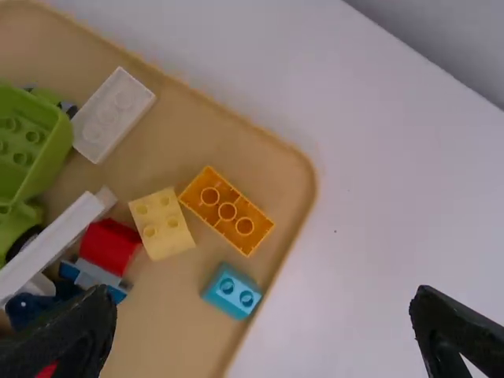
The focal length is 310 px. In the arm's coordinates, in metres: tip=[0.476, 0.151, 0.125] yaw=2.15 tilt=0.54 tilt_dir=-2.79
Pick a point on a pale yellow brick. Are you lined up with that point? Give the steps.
Pale yellow brick: pixel (162, 224)
Spot straight below the gripper: (236, 253)
Gap right in the picture ≈ -0.052 m
Gap up in the picture ≈ 0.022 m
Picture right, in the arm's axes = (cos(yaw), sin(yaw)) = (cos(2.15), sin(2.15)) = (-0.547, 0.837)
Picture up, in the arm's axes = (-sin(yaw), cos(yaw)) = (-0.837, -0.547)
Move = gap right × picture right + gap up × picture up = -0.052 × (-0.547, 0.837) + 0.022 × (-0.837, -0.547) = (0.010, -0.056) m
New position = tip + move = (0.476, 0.151) + (0.010, -0.056) = (0.486, 0.095) m
Distance to move = √(0.010² + (-0.056)²) = 0.057 m
Lined up (within 0.02 m)? 0.057 ≥ 0.02, so no
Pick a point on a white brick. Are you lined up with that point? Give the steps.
White brick: pixel (113, 116)
Spot straight below the gripper: (236, 253)
Gap right in the picture ≈ -0.088 m
Gap up in the picture ≈ 0.098 m
Picture right, in the arm's axes = (cos(yaw), sin(yaw)) = (cos(2.15), sin(2.15)) = (-0.547, 0.837)
Picture up, in the arm's axes = (-sin(yaw), cos(yaw)) = (-0.837, -0.547)
Move = gap right × picture right + gap up × picture up = -0.088 × (-0.547, 0.837) + 0.098 × (-0.837, -0.547) = (-0.034, -0.127) m
New position = tip + move = (0.476, 0.151) + (-0.034, -0.127) = (0.442, 0.024) m
Distance to move = √((-0.034)² + (-0.127)²) = 0.131 m
Lined up (within 0.02 m)? 0.131 ≥ 0.02, so no
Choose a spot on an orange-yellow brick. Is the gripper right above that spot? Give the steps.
Orange-yellow brick: pixel (227, 212)
Spot straight below the gripper: (236, 253)
Gap right in the picture ≈ -0.007 m
Gap up in the picture ≈ 0.030 m
Picture right, in the arm's axes = (cos(yaw), sin(yaw)) = (cos(2.15), sin(2.15)) = (-0.547, 0.837)
Picture up, in the arm's axes = (-sin(yaw), cos(yaw)) = (-0.837, -0.547)
Move = gap right × picture right + gap up × picture up = -0.007 × (-0.547, 0.837) + 0.030 × (-0.837, -0.547) = (-0.021, -0.022) m
New position = tip + move = (0.476, 0.151) + (-0.021, -0.022) = (0.455, 0.129) m
Distance to move = √((-0.021)² + (-0.022)²) = 0.030 m
Lined up (within 0.02 m)? 0.030 ≥ 0.02, so no
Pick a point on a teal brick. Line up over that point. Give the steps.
Teal brick: pixel (233, 291)
Spot straight below the gripper: (236, 253)
Gap right in the picture ≈ -0.003 m
Gap up in the picture ≈ -0.026 m
Picture right, in the arm's axes = (cos(yaw), sin(yaw)) = (cos(2.15), sin(2.15)) = (-0.547, 0.837)
Picture up, in the arm's axes = (-sin(yaw), cos(yaw)) = (-0.837, -0.547)
Move = gap right × picture right + gap up × picture up = -0.003 × (-0.547, 0.837) + (-0.026) × (-0.837, -0.547) = (0.023, 0.012) m
New position = tip + move = (0.476, 0.151) + (0.023, 0.012) = (0.499, 0.163) m
Distance to move = √(0.023² + 0.012²) = 0.026 m
Lined up already (within 0.02 m)? 0.026 ≥ 0.02, so no
